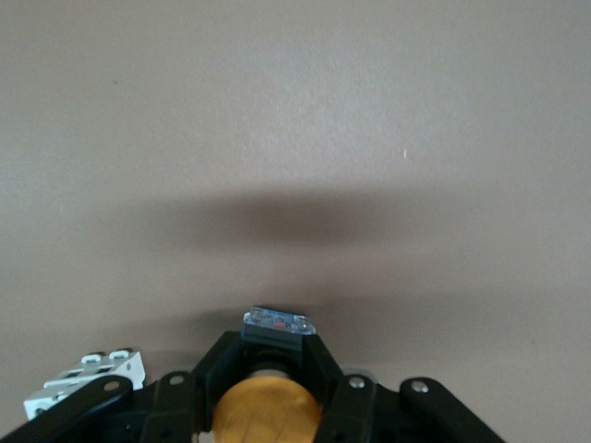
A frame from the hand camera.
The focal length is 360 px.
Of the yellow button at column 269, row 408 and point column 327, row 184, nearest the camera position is the yellow button at column 269, row 408.
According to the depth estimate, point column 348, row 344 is eight inches from the camera.
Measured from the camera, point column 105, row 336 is eight inches away.
